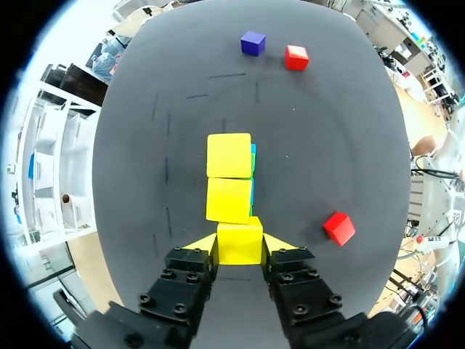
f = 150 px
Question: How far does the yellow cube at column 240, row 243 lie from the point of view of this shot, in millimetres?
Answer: 101mm

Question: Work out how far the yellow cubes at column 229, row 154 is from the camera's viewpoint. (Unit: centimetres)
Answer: 10.2cm

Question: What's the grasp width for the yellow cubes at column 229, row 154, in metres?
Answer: 0.030m

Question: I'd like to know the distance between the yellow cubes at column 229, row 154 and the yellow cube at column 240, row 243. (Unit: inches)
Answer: 2.5in

